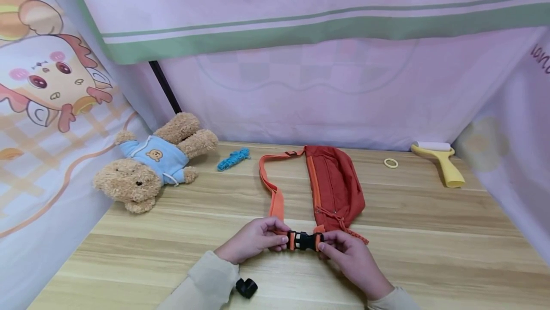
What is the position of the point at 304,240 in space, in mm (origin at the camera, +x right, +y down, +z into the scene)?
(51, 194, 423)

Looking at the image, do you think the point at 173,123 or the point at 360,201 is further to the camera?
the point at 173,123

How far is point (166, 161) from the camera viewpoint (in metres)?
0.56

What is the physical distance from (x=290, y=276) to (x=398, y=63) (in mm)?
624

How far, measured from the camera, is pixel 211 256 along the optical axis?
370mm

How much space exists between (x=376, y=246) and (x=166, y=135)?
62.3 centimetres

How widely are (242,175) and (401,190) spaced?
46.0cm

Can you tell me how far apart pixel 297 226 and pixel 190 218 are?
0.855ft

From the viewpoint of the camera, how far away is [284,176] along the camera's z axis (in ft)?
2.05

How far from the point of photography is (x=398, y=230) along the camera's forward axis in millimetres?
493

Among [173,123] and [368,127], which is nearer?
[173,123]

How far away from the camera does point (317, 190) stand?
0.56 meters

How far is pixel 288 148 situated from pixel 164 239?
448 mm

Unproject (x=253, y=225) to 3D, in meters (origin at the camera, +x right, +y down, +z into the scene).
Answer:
(-0.052, 0.160, 0.420)

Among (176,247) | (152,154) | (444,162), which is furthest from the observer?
(444,162)

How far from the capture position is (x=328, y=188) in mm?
560

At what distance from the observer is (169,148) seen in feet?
1.88

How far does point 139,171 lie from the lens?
488mm

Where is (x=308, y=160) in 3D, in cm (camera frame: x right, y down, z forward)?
(9.1, 2.1, 64.7)

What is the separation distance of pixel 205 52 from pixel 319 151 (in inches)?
17.54

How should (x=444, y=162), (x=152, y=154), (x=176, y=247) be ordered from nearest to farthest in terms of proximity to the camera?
(x=176, y=247)
(x=152, y=154)
(x=444, y=162)

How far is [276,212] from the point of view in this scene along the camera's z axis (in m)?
0.50

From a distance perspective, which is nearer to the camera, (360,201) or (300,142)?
(360,201)
